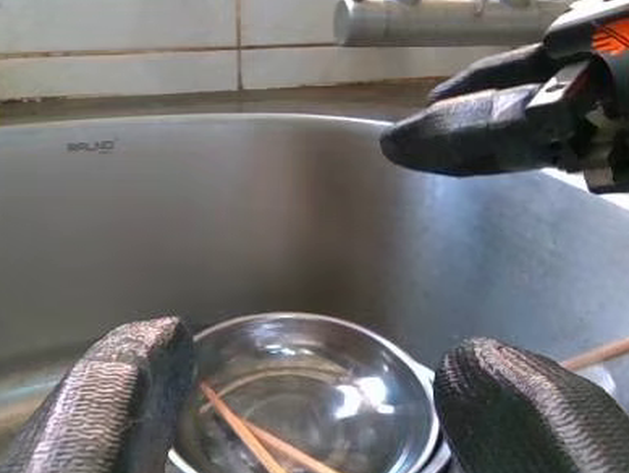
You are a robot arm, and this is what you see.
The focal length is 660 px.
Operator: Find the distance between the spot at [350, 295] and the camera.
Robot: approximately 0.486m
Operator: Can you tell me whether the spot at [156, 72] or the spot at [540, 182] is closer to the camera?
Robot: the spot at [540, 182]
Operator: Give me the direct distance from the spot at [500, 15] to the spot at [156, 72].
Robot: approximately 0.250m
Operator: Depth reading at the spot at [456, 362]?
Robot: approximately 0.102m
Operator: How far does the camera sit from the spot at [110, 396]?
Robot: approximately 0.070m
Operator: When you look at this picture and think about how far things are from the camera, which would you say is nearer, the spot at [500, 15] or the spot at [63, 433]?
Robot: the spot at [63, 433]
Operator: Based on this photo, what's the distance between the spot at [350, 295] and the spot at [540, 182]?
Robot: approximately 0.169m
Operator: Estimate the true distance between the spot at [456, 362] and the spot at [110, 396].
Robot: approximately 0.055m
